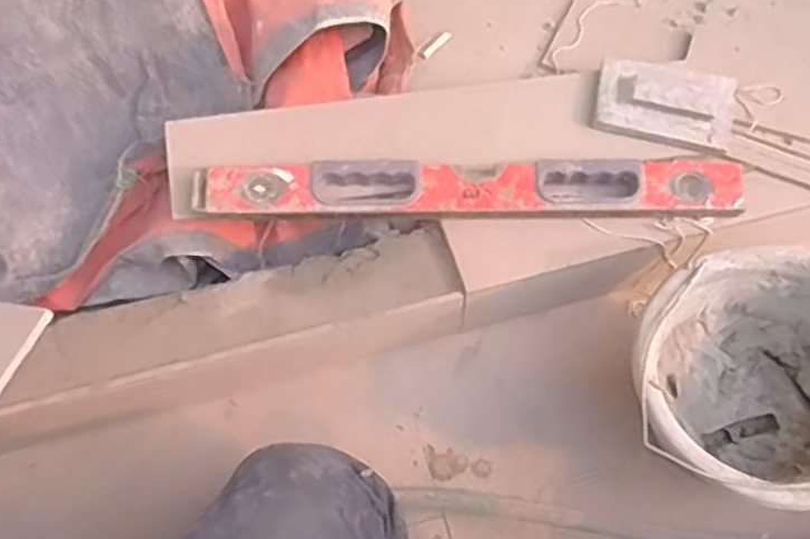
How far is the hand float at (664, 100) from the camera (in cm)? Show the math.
Endpoints: (596, 89), (735, 116)
True span ~ 15.5 cm
Span in pixels = sqrt((735 - 596)**2 + (116 - 89)**2) = 142 px
Focal length ~ 750 px
Depth = focal length * true span / span in pixels = 750 * 15.5 / 142 = 81.9 cm
